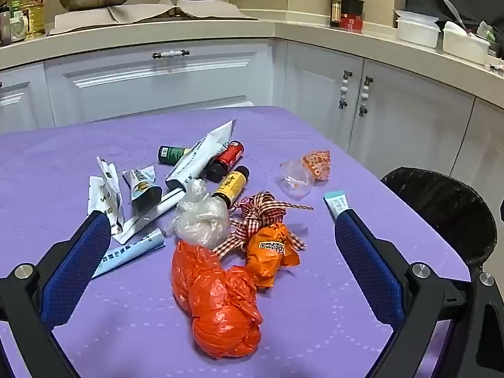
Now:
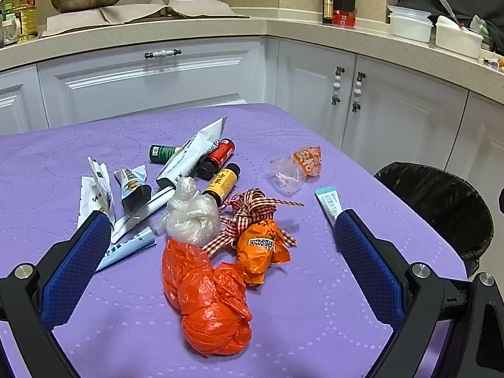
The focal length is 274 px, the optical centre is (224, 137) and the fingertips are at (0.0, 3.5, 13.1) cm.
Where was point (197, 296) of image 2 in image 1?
[208, 299]
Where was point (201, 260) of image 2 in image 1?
[212, 263]
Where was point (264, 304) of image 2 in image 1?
[273, 307]
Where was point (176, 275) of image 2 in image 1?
[187, 277]
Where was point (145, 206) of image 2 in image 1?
[154, 207]
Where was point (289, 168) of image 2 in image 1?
[299, 171]
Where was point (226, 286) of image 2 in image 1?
[238, 288]
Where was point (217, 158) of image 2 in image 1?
[226, 160]
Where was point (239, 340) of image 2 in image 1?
[249, 343]
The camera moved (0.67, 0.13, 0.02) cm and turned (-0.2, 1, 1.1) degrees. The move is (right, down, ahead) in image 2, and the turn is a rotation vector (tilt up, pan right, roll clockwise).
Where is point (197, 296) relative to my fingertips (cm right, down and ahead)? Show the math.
Match in image 1: (208, 299)
Lens distortion: too large to triangulate
Estimated depth ≈ 15.5 cm
Right of the camera ≈ -1.8 cm
Down from the camera ≈ 10.3 cm
From the fingertips = (right, down, depth) - fingertips = (-1.8, 10.3, 15.5) - (0.0, 3.5, 13.1) = (-1.8, 6.8, 2.4) cm
Would closing now pinch that exact spot? no
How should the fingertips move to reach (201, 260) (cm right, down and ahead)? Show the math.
Match in image 1: (212, 263)
Lens distortion: small
With the camera's turn undone = (212, 263) rotated by (0.2, -1, -1.1) degrees = (210, 262)
Shift in x = 210 - 201 = 9 px, too small to triangulate
Estimated depth ≈ 19.1 cm
Right of the camera ≈ -1.7 cm
Down from the camera ≈ 9.3 cm
From the fingertips = (right, down, depth) - fingertips = (-1.7, 9.3, 19.1) - (0.0, 3.5, 13.1) = (-1.7, 5.8, 6.0) cm
Would closing now pinch that exact spot? no
